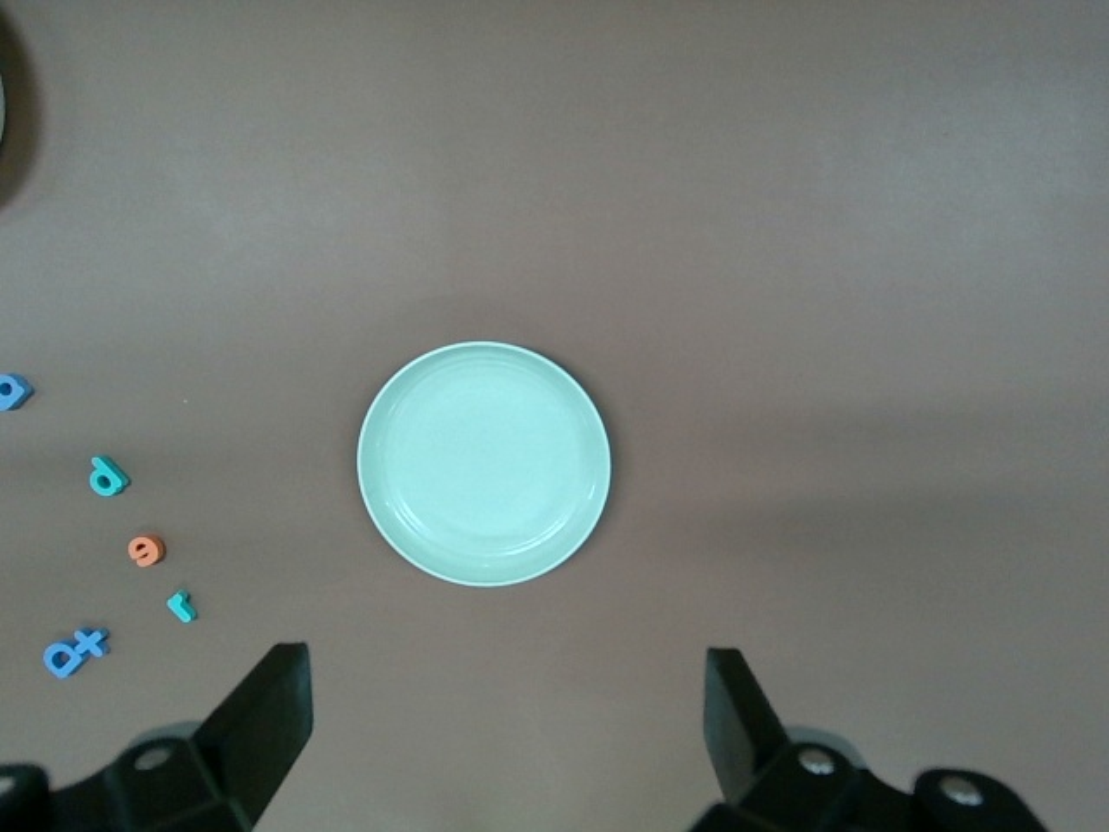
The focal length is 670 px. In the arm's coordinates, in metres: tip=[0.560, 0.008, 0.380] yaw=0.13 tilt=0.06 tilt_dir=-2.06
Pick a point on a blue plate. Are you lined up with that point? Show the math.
Blue plate: at (482, 446)
Going straight down, the gripper lands at: (557, 415)
Offset right in the image ≈ -0.061 m
Offset up in the image ≈ -0.025 m
Image right, in the arm's axes = (cos(yaw), sin(yaw)) = (cos(0.13), sin(0.13)) = (0.992, 0.130)
Image up, in the arm's axes = (-sin(yaw), cos(yaw)) = (-0.130, 0.992)
Move = offset right × image right + offset up × image up = -0.061 × (0.992, 0.130) + (-0.025) × (-0.130, 0.992) = (-0.057, -0.033) m
Target = tip + move = (0.560, 0.008) + (-0.057, -0.033) = (0.503, -0.025) m
Distance to move = √((-0.057)² + (-0.033)²) = 0.066 m
Lined up (within 0.02 m)? 0.066 ≥ 0.02, so no
